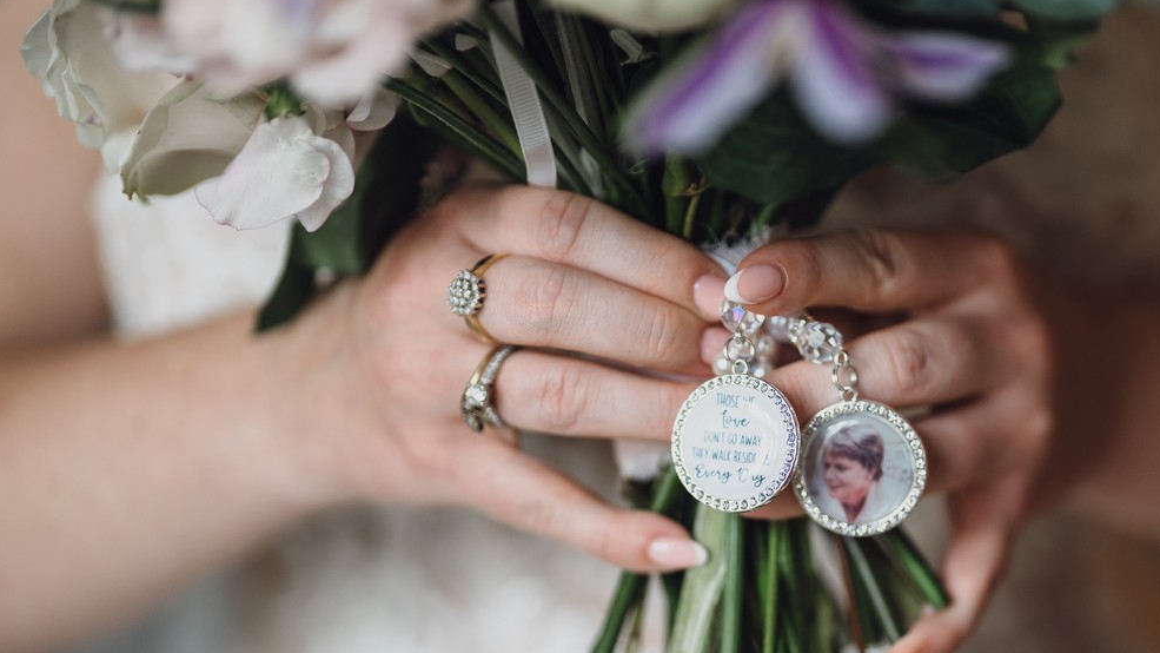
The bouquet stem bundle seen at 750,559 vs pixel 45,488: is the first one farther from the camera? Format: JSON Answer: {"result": false}
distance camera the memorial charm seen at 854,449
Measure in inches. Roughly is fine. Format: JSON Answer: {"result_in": 15}
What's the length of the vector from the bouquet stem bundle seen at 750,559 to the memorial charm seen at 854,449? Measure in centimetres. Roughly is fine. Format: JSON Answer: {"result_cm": 4}
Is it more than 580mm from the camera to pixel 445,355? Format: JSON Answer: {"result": false}
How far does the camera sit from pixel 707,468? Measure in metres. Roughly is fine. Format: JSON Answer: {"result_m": 0.38}
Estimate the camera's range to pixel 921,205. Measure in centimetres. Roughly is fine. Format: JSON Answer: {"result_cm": 53}
